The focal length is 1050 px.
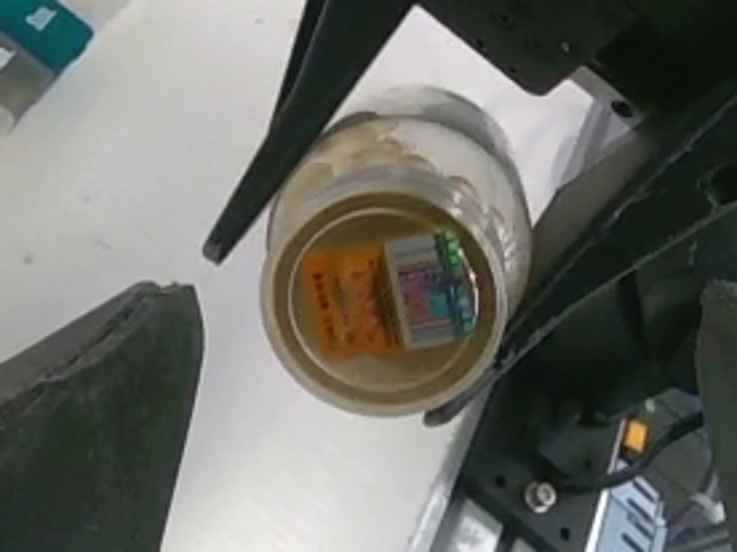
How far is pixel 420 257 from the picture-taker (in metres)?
0.166

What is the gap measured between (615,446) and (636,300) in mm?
89

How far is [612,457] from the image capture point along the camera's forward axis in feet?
1.650

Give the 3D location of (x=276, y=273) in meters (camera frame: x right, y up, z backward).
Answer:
(-0.014, 0.001, -0.170)

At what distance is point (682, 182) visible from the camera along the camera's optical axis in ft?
0.618

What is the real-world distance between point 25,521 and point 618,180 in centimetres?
13.5

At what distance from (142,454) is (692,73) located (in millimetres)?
145

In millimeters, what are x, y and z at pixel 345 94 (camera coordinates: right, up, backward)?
(-4, 34, -194)

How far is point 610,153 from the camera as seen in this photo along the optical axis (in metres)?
0.222

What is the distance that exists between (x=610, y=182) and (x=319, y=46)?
63 mm

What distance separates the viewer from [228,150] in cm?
45.9

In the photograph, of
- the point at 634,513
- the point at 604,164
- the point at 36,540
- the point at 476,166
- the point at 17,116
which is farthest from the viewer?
the point at 634,513

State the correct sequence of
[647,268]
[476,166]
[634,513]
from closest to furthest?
[476,166] → [647,268] → [634,513]

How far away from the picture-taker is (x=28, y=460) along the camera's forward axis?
0.314 feet

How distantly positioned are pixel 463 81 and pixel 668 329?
21.1 cm

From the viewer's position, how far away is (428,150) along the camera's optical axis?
0.592ft

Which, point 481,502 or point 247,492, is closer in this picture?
point 247,492

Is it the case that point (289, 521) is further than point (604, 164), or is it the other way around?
point (289, 521)

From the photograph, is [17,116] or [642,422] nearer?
[17,116]

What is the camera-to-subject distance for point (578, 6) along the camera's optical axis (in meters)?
0.211

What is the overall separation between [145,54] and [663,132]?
0.309 m

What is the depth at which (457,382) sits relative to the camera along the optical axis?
0.571 feet

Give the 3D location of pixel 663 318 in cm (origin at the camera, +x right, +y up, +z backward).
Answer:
(11.9, -1.7, -41.9)
